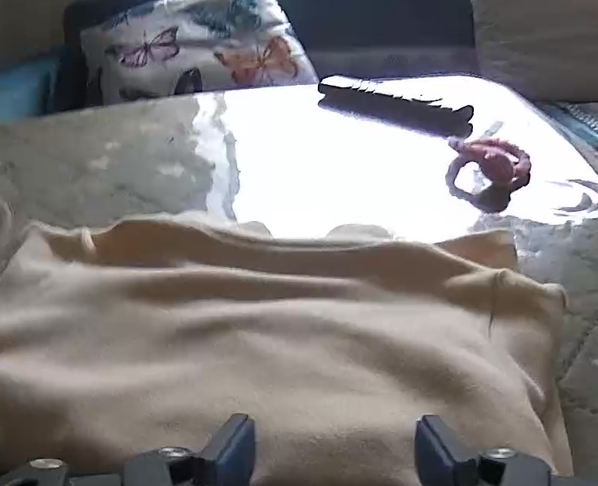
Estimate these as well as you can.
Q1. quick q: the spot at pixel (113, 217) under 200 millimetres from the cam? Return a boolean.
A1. False

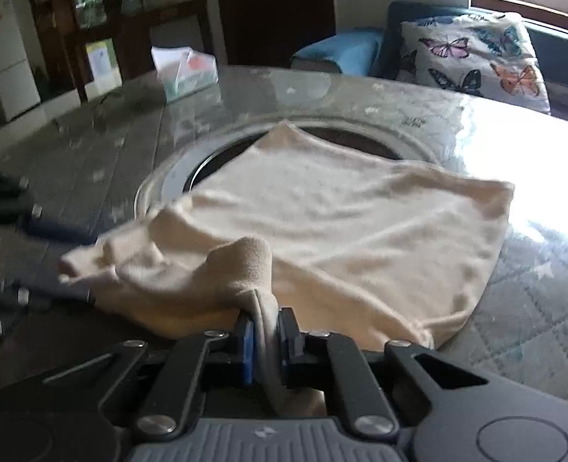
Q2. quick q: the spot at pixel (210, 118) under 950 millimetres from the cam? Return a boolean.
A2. True

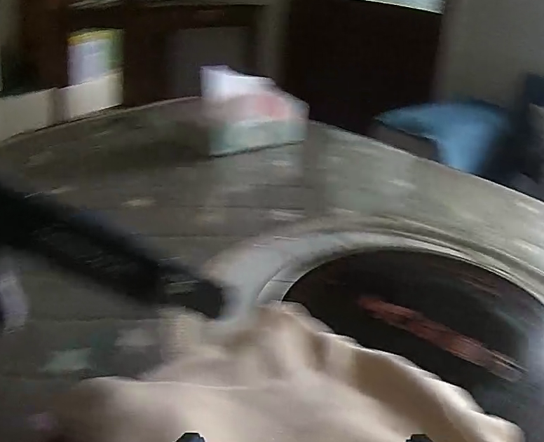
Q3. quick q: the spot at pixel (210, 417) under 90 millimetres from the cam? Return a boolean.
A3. False

